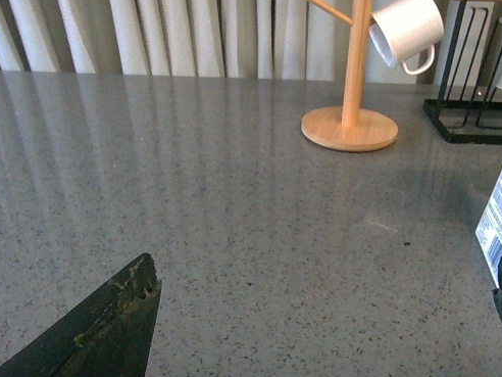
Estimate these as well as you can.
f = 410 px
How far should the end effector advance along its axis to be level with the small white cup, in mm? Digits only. 395
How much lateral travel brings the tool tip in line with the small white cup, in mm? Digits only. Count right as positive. +129
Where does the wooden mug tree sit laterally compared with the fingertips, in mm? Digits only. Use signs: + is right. +75
